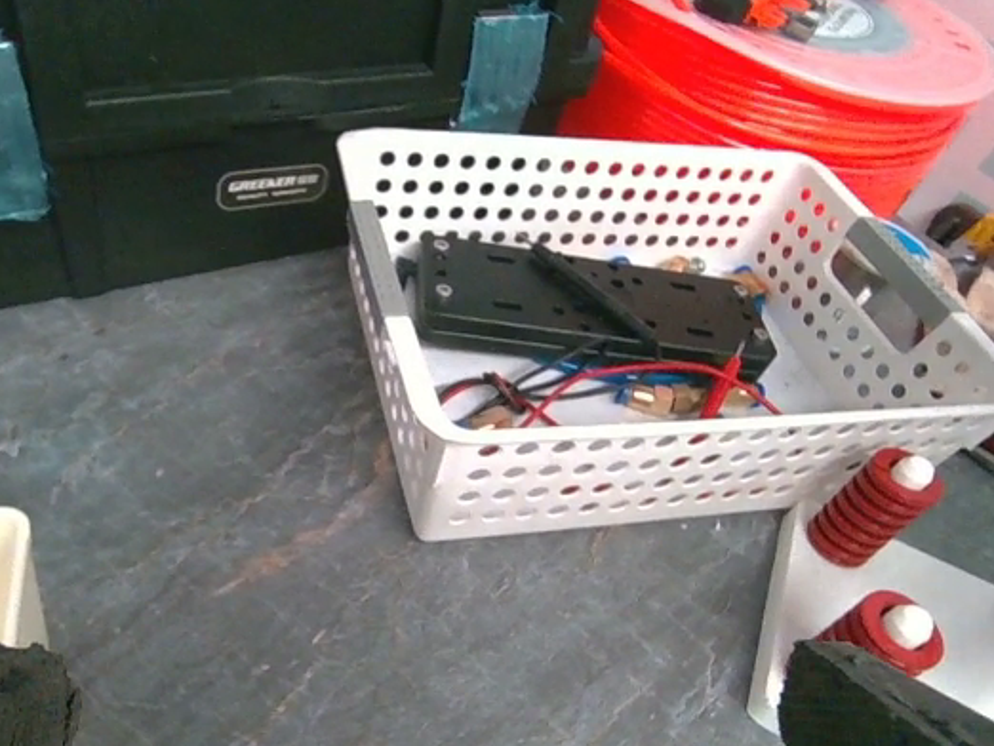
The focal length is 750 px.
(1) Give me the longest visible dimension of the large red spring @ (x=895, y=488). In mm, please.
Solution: 62 mm
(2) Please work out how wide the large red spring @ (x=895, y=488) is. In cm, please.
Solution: 2.8 cm
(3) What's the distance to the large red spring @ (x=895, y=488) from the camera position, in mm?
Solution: 309 mm
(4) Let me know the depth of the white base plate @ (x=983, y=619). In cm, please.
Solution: 33.8 cm
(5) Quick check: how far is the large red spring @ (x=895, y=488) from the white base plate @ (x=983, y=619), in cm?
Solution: 9.1 cm
